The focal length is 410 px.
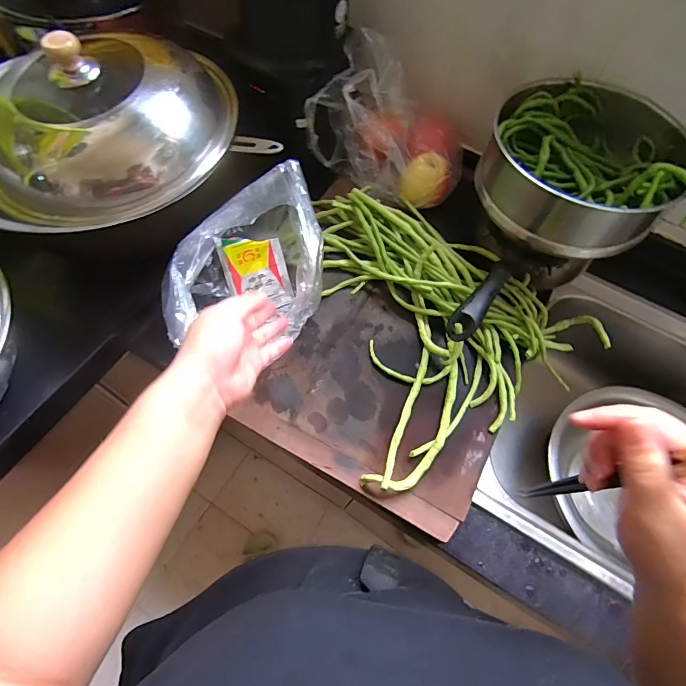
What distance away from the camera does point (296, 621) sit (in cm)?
21.1

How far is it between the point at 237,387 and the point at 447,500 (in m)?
0.287

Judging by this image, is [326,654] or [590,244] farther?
[590,244]

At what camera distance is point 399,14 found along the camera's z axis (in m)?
0.639

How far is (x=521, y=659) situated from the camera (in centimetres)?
21.8

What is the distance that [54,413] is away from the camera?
1.798ft

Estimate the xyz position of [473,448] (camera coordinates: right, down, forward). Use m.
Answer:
(0.158, 0.129, 0.494)

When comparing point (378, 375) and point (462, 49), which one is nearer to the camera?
point (378, 375)

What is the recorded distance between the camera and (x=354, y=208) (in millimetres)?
597

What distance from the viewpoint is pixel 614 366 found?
71.8 centimetres

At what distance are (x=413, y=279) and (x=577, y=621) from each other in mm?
442

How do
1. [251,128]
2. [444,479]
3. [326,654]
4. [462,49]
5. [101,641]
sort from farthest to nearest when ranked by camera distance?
1. [251,128]
2. [462,49]
3. [444,479]
4. [101,641]
5. [326,654]

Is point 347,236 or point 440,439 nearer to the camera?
point 440,439

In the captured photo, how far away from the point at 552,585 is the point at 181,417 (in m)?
0.453

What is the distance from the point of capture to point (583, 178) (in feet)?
1.566

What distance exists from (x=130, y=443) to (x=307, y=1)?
0.591m

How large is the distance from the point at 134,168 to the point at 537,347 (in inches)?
22.25

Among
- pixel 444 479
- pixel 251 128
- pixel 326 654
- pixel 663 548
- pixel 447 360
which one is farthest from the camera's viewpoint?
pixel 251 128

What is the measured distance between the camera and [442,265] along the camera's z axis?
568 millimetres

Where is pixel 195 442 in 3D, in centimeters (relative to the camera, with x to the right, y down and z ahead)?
(-10.8, 7.3, 29.7)

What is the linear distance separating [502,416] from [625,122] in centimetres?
41.2

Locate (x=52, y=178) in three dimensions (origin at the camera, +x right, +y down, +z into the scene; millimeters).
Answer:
(-347, -197, 484)

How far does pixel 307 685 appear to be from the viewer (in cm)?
18.1
